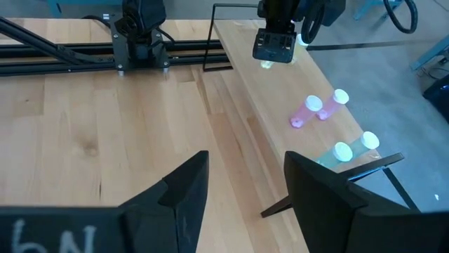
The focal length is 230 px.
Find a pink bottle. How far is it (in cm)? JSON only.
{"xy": [312, 105], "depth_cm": 35.0}
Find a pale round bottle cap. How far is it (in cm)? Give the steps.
Position in the image: (342, 151)
Endpoints: (335, 144), (350, 160)
Size in the image = √((350 − 335)² + (160 − 144)²) = 22 px
Actual size ≈ 2.9 cm
Depth = focal length × actual size / size in the image = 230 × 2.9 / 22 = 30.3 cm
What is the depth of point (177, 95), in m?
0.556
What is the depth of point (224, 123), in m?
0.545
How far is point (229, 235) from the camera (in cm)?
41.6
